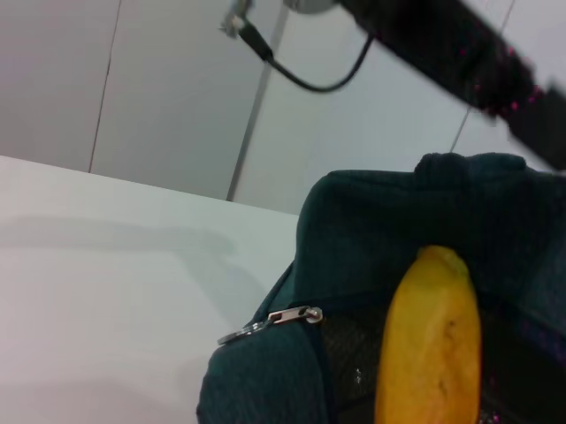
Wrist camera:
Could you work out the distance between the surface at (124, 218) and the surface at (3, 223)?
0.115 m
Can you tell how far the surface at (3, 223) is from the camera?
0.460 m
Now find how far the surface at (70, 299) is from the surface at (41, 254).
0.063 m
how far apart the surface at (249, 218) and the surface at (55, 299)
0.309 m
